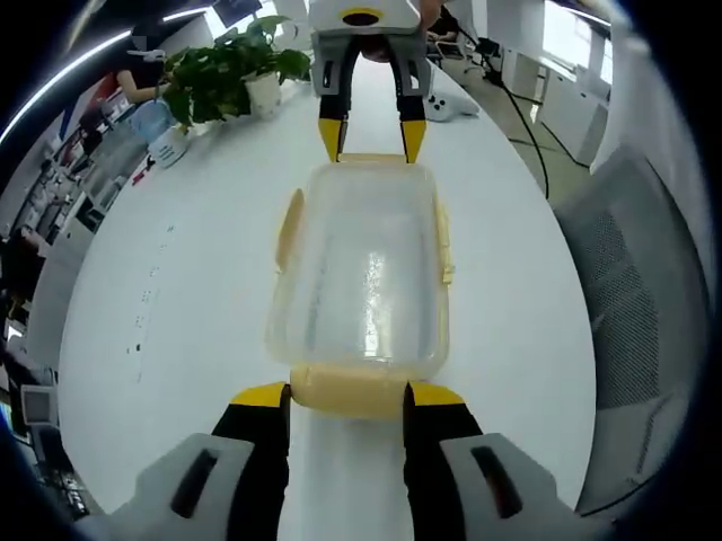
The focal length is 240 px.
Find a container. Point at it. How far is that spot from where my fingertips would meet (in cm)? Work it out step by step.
Where the fingertips would meet: at (351, 364), depth ~ 12.4 cm
Container: at (359, 318), depth ~ 18.6 cm
Forward = object depth - fingertip depth = 18.6 - 12.4 = 6.2 cm
Right of the fingertips ~ 0.5 cm
Down from the fingertips ~ -1.5 cm
Distance = sqrt(forward**2 + right**2 + down**2) = sqrt(6.2**2 + 0.5**2 + (-1.5)**2) = 6.4 cm
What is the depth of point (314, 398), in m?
0.107
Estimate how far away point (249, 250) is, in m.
0.266
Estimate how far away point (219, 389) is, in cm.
19.3
